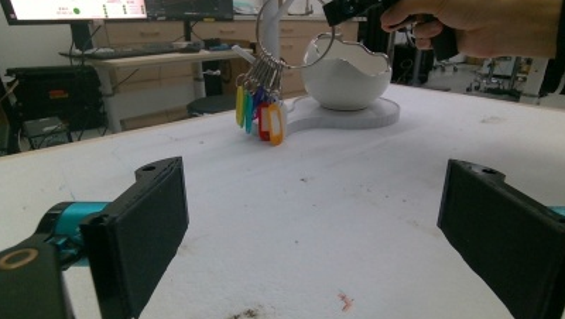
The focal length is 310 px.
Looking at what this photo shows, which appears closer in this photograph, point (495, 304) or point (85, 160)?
point (495, 304)

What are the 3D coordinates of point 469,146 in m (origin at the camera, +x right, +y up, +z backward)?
(0.240, 0.017, -0.390)

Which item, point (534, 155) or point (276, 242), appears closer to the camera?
point (276, 242)

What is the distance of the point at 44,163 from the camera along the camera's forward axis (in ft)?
1.105

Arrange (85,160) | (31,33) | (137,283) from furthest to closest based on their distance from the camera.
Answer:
(31,33) → (85,160) → (137,283)

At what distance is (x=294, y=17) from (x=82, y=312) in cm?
238.1

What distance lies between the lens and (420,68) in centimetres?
283.2

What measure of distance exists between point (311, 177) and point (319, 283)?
0.140m

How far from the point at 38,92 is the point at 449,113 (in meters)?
2.259

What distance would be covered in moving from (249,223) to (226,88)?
1962 mm

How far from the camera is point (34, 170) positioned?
0.321 m

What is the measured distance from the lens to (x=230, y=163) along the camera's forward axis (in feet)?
1.107

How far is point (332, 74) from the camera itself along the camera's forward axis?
414 millimetres

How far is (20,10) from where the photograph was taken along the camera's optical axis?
1.163 m

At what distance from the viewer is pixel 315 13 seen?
8.086 feet

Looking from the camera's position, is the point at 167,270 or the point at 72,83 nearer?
the point at 167,270

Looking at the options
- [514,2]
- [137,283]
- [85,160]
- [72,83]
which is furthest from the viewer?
[72,83]

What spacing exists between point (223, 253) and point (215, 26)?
1.964 m

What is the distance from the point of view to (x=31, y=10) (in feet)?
3.874

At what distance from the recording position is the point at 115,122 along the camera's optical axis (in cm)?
160.7

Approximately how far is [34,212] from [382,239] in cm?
27.0

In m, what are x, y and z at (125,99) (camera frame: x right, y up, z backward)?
(-0.833, 0.318, -1.615)

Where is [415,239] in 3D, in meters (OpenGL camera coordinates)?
(0.093, -0.056, -0.213)
